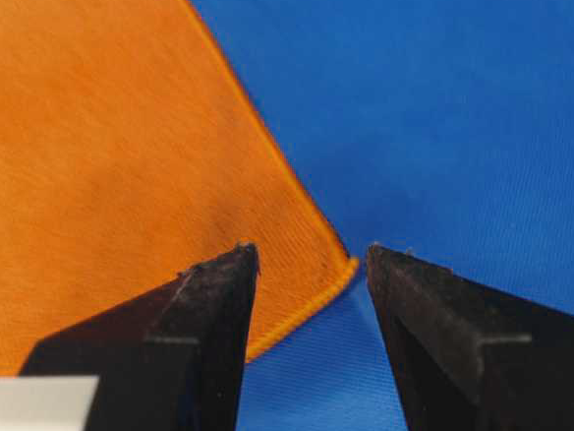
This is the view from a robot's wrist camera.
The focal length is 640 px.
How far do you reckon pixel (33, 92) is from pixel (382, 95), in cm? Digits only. 15.0
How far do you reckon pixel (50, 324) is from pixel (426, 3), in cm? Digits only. 20.8
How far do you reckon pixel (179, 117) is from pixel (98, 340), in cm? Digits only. 19.2
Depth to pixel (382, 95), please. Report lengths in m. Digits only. 0.271
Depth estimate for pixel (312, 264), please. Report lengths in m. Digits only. 0.246
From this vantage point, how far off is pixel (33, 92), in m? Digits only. 0.276
